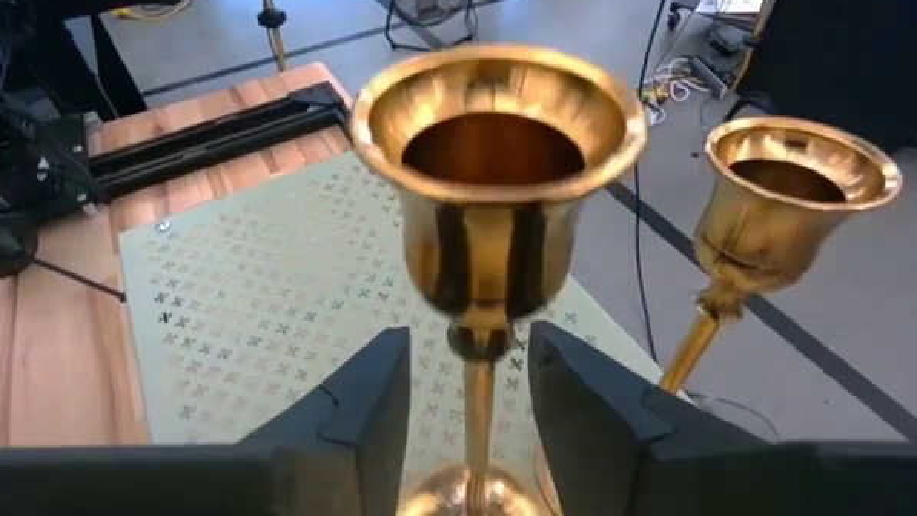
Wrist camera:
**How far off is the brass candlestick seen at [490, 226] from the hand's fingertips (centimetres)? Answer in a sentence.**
Distance from the claw tips to the brass candlestick seen at [490, 226] is estimated at 5.0 cm.

